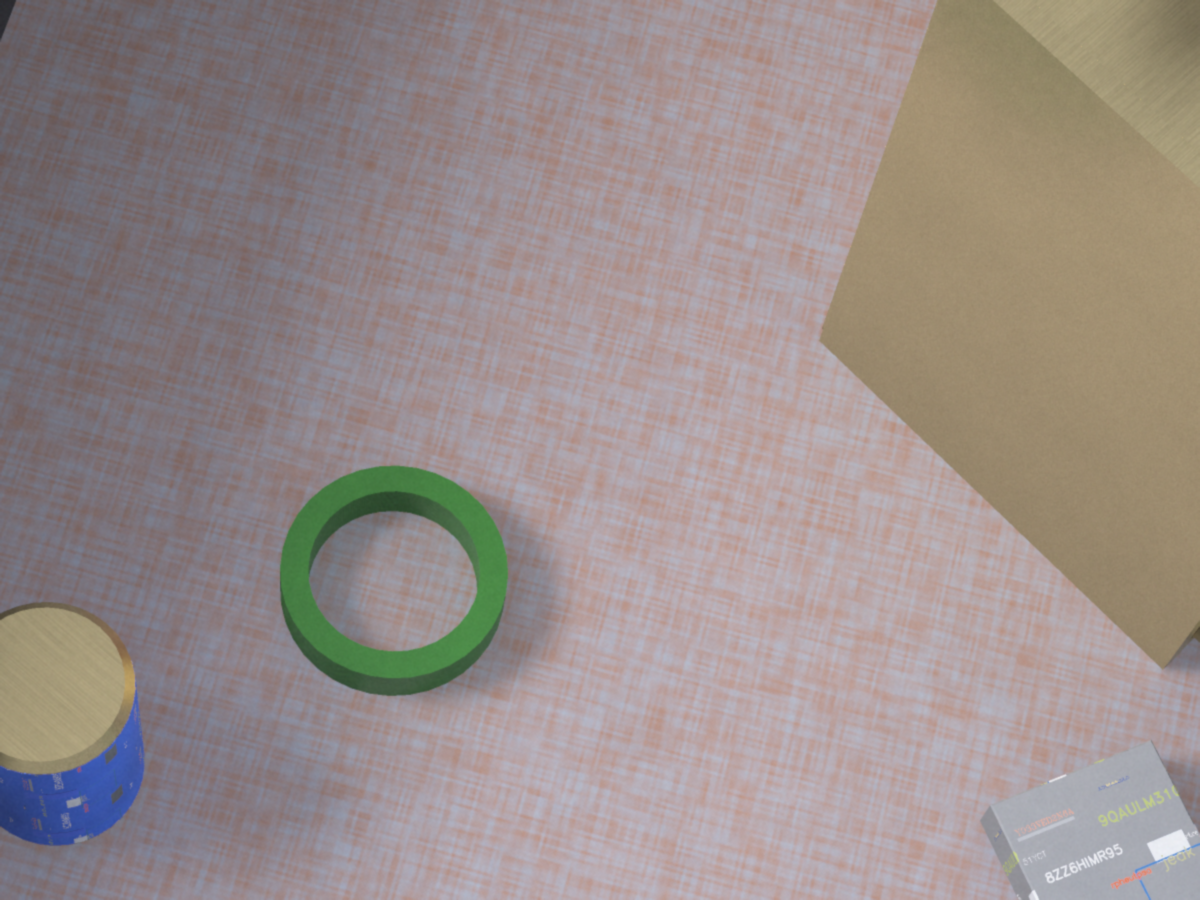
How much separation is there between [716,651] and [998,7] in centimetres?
36.9

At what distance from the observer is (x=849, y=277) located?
1.491 m

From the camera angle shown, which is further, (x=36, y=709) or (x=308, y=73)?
(x=308, y=73)

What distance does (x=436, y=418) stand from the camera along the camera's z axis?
5.006 feet

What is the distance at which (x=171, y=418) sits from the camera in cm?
151.4

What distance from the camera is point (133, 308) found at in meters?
1.534

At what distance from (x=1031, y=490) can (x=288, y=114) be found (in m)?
0.397

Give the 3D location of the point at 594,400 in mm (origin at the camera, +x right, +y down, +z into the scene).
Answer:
(-3, -23, 1536)

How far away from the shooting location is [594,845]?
1.452 metres

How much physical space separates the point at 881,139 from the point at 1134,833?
14.44 inches

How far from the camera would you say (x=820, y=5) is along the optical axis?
64.22 inches

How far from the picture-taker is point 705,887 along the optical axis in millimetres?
1449

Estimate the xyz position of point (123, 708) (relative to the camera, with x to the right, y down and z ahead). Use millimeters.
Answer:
(-193, 105, 1344)

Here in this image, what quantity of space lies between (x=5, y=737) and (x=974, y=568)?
1.494 ft

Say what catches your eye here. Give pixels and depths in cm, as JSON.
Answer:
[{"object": "can", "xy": [65, 725], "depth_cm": 133.8}]

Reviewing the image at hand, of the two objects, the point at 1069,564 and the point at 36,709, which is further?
the point at 1069,564

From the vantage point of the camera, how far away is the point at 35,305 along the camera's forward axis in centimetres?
153.0
